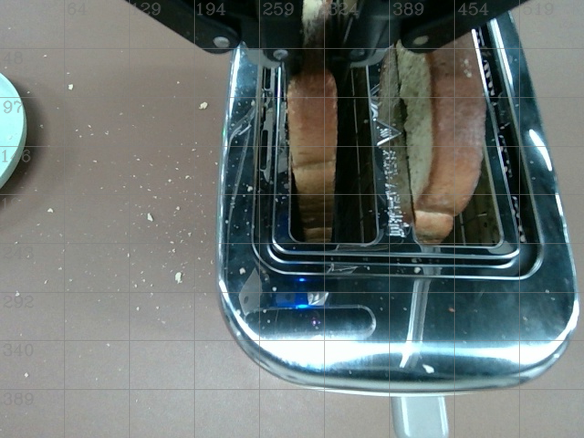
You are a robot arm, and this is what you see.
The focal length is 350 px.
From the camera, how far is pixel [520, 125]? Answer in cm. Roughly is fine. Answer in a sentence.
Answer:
In camera coordinates, pixel [520, 125] has a depth of 16cm.
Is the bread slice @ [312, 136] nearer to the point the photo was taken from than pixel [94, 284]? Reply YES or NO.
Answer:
YES
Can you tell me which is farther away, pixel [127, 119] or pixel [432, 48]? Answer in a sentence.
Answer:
Given pixel [127, 119] and pixel [432, 48], the farther one from the lens is pixel [127, 119].
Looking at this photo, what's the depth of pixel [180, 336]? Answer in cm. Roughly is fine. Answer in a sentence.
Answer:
Relative to the camera, pixel [180, 336] sits at a depth of 30cm.
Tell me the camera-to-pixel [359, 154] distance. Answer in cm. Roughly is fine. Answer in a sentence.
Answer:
Pixel [359, 154] has a depth from the camera of 17cm.
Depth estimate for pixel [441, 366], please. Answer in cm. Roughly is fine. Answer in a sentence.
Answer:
From the viewpoint of this photo, pixel [441, 366] is 13cm away.
